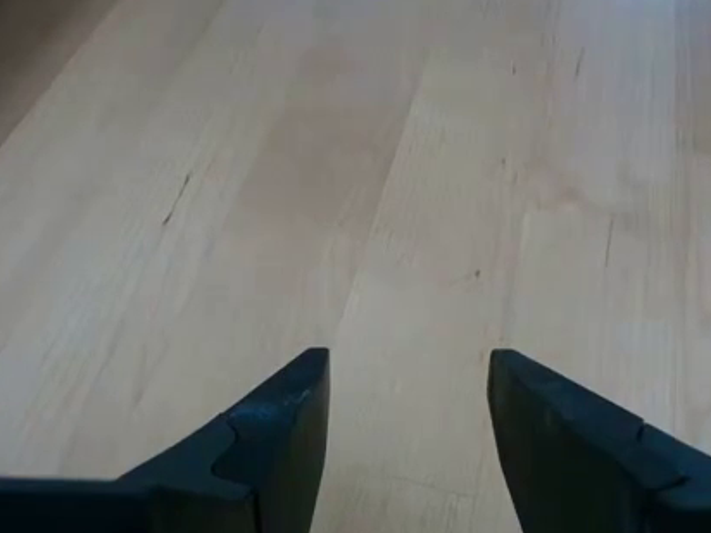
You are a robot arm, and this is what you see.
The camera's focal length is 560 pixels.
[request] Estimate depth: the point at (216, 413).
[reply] 14 cm.
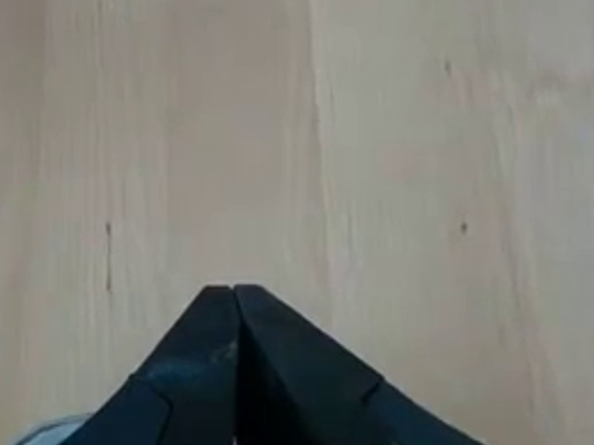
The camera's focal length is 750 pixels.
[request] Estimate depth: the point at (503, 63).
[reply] 22 cm.
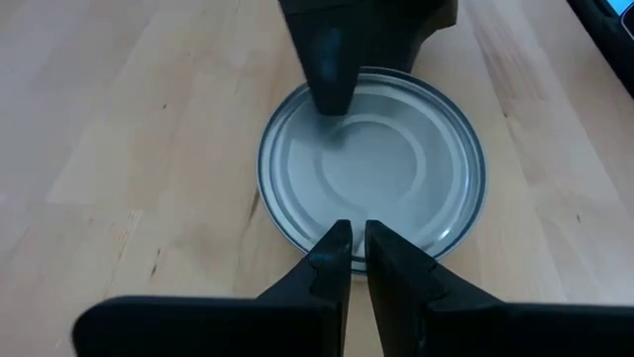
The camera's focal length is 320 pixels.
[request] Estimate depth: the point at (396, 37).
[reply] 17 cm.
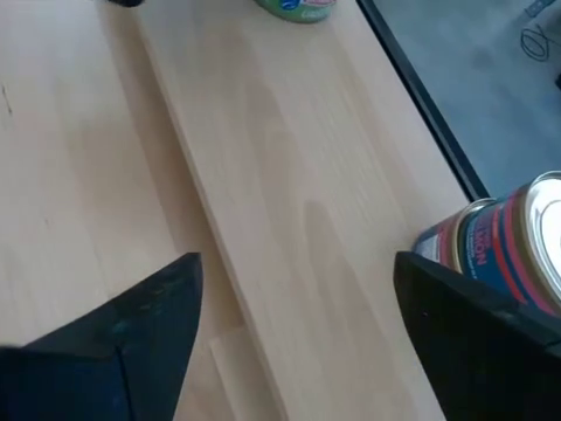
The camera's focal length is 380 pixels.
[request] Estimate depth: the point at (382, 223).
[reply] 26 cm.
